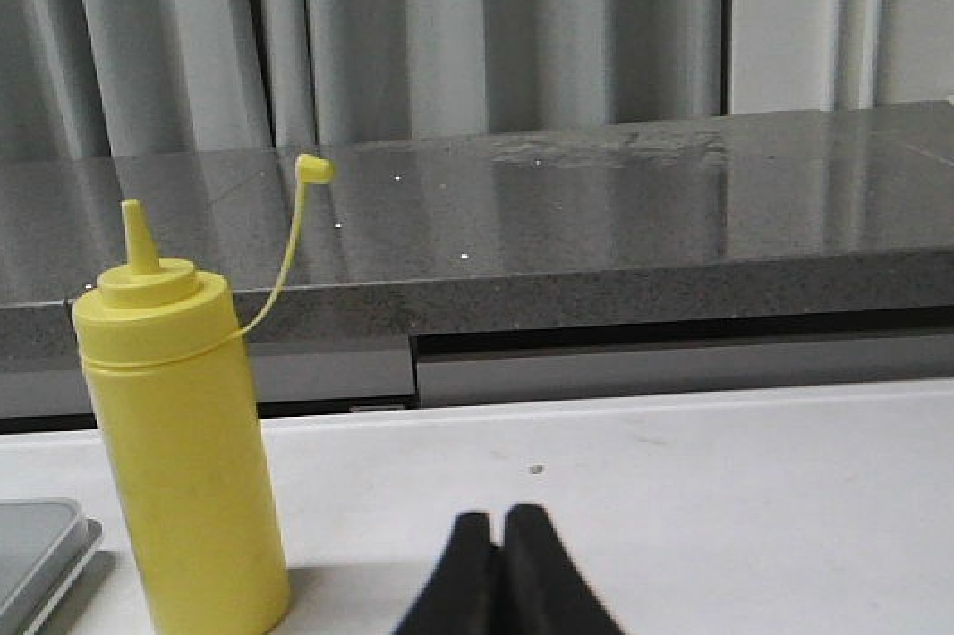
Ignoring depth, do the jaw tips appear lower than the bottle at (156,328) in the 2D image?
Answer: Yes.
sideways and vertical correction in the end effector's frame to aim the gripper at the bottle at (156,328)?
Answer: 13.6 centimeters to the left and 4.6 centimeters down.
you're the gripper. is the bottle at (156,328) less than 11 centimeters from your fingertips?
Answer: No.
